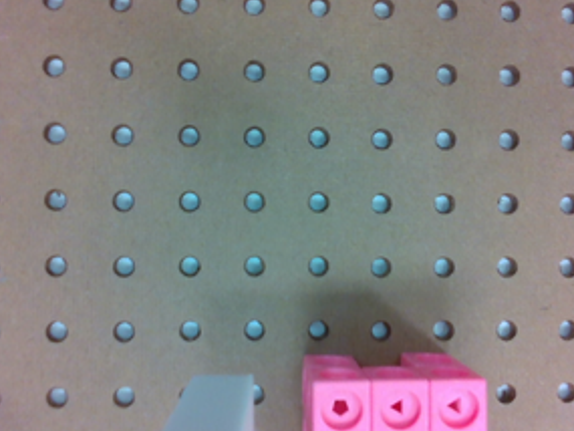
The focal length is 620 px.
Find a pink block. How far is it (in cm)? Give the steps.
Pixel: (399, 389)
Edges: (371, 402), (427, 402)
Size in pixels = 427 − 371 = 56 px
Physical size ≈ 1.8 cm
Distance = focal length × physical size / size in pixels = 620 × 1.8 / 56 = 19.9 cm
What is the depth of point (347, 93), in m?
0.231
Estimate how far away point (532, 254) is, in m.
0.236
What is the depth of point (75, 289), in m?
0.226
